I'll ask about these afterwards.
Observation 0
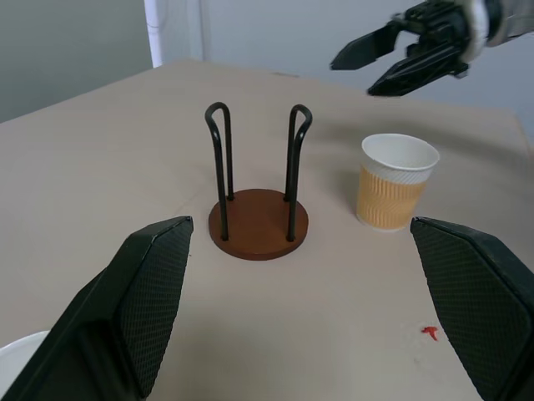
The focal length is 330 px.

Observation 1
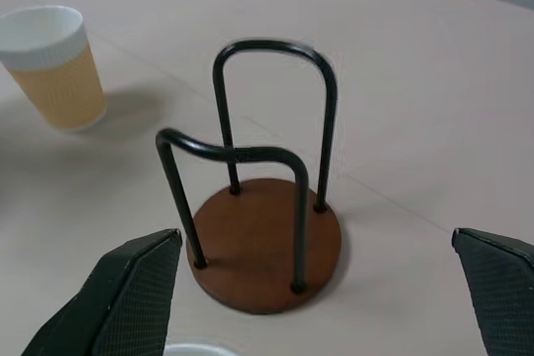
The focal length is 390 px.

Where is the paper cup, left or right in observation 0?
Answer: right
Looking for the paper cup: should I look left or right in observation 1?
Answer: left
